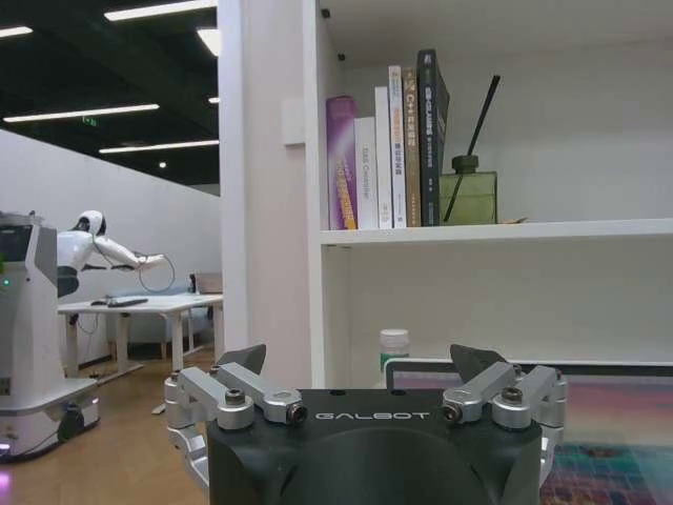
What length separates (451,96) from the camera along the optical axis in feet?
2.49

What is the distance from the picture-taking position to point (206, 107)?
234.49 inches

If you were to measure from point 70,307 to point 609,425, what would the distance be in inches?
137.97

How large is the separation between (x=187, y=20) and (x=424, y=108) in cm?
520.8

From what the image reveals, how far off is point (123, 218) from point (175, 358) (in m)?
2.30

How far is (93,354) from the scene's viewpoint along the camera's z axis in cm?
389.5

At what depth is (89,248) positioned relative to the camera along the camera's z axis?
2.69m

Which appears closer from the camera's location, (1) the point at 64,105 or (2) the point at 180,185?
(2) the point at 180,185

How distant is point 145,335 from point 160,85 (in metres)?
3.36

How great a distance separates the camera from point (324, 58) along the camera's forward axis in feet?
2.03

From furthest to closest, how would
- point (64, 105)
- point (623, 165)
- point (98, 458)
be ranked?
1. point (64, 105)
2. point (98, 458)
3. point (623, 165)

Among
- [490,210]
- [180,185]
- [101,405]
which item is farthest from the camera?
[180,185]

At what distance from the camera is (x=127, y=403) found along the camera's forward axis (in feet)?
9.81

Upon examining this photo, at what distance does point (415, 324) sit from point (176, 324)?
2.57m

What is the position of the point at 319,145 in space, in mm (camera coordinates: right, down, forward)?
(-25, -152, 565)

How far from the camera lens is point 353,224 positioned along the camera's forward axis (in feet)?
2.00

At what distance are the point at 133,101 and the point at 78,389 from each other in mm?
4876

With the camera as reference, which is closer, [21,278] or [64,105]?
[21,278]

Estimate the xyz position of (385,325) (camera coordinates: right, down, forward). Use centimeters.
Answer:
(9.0, 12.9, 77.9)

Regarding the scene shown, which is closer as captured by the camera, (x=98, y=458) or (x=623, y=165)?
(x=623, y=165)

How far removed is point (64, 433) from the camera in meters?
2.34

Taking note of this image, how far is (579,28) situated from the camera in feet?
2.16

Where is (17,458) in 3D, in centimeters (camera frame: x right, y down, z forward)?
(-168.1, 105.8, 215.3)
